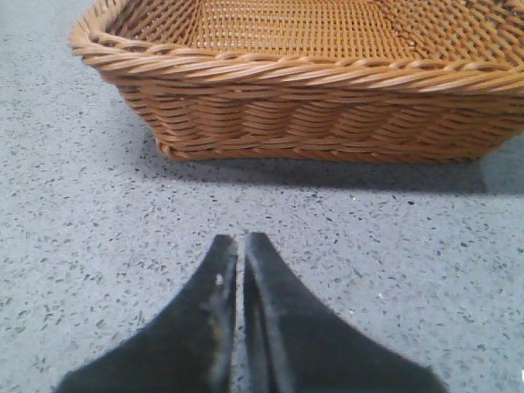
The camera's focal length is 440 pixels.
The brown wicker basket located at (x=324, y=62) lies roughly 10.0cm from the fingertips.
